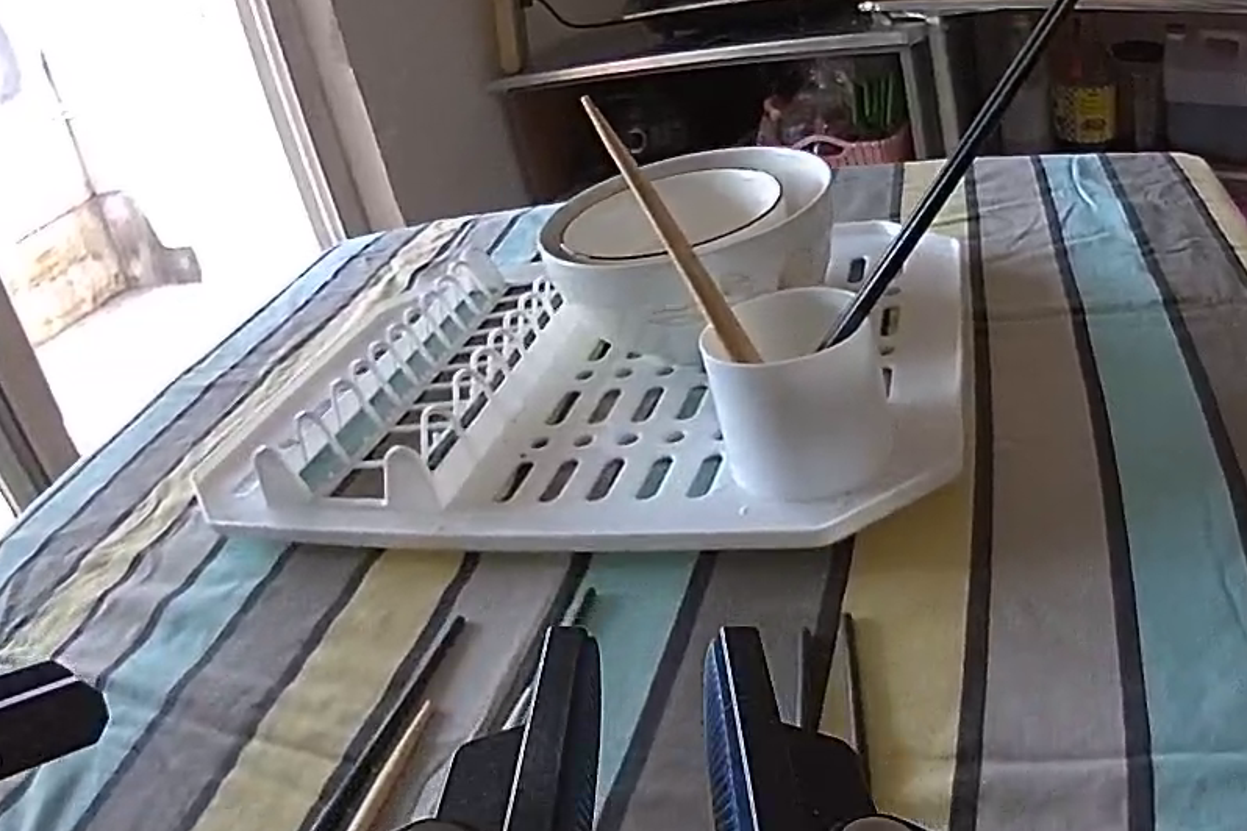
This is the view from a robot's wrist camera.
To fit around the white cup at (802, 416), the fingers should spread 6.4 cm.
The camera is separated from the thin black chopstick at (888, 267) by 34.0 cm.
